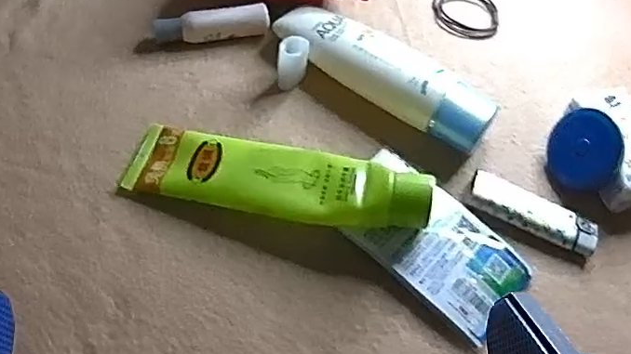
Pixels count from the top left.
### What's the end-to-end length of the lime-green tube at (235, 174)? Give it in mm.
154

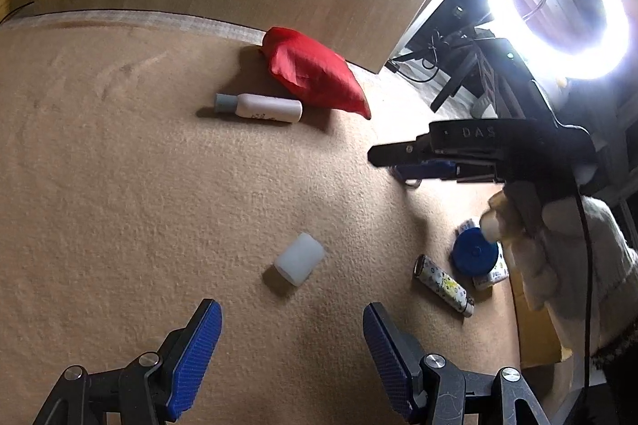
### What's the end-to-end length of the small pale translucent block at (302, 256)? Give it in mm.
31

